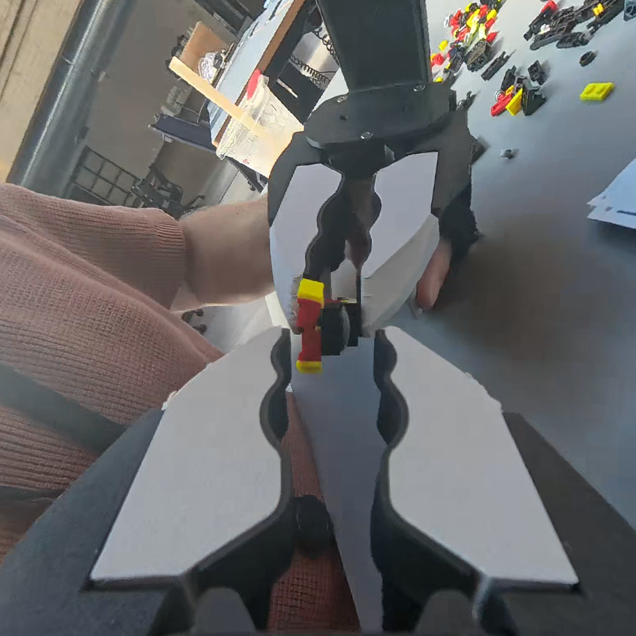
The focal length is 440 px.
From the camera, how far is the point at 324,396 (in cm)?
34.0

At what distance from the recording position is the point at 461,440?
83mm

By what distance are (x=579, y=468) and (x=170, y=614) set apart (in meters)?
0.163

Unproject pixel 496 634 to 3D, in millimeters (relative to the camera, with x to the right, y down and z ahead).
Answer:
(26, 45, 57)

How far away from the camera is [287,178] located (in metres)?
0.221

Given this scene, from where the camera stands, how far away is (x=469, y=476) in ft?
0.244

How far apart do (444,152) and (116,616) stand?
201mm

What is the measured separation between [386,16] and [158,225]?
27.6 centimetres

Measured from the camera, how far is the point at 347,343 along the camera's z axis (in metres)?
0.150

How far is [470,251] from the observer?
28.1cm

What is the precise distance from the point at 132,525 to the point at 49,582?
0.48 inches

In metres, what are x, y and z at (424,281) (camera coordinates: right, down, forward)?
(0.050, -0.015, 0.200)

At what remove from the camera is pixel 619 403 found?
16.2cm

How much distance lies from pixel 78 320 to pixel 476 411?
0.781ft

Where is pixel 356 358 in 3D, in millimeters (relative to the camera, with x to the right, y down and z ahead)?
(31, 33, 329)

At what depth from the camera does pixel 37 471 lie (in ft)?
0.630

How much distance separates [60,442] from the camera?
207mm
